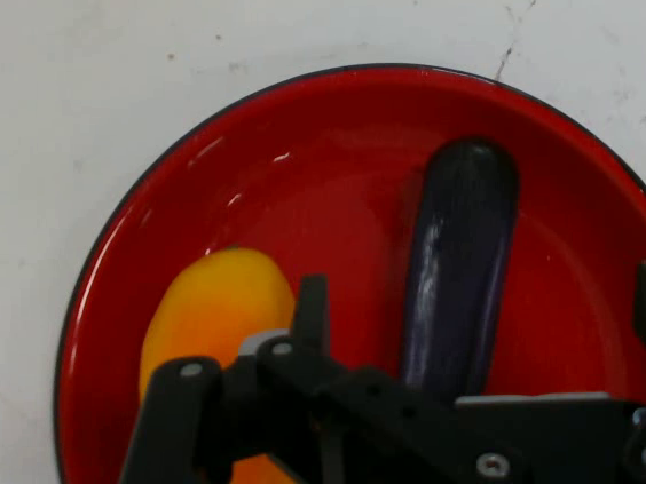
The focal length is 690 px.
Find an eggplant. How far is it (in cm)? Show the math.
Position in the image: (458, 266)
Edge pixels: (410, 260), (504, 276)
Size in pixels = √((504 − 410)² + (276 − 260)²) = 95 px
Physical size ≈ 3.5 cm
Depth = focal length × physical size ÷ size in pixels = 690 × 3.5 ÷ 95 = 25.4 cm
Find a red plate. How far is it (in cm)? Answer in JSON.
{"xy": [321, 165], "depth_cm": 30.5}
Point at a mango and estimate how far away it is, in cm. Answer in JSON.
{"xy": [212, 307], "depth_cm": 25.0}
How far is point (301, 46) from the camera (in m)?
0.333
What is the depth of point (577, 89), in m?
0.313
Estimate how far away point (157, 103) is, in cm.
32.8
